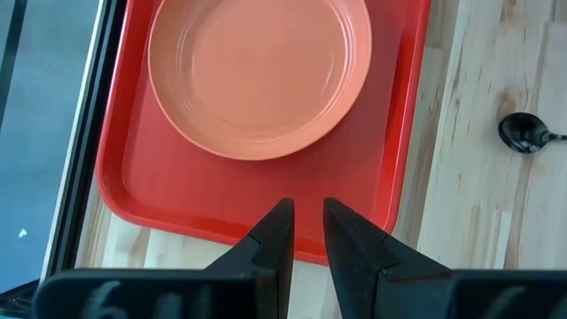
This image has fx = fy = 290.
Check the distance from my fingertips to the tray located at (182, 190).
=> 278 millimeters
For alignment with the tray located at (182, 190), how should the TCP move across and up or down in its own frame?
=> 138 millimeters left, 98 millimeters down
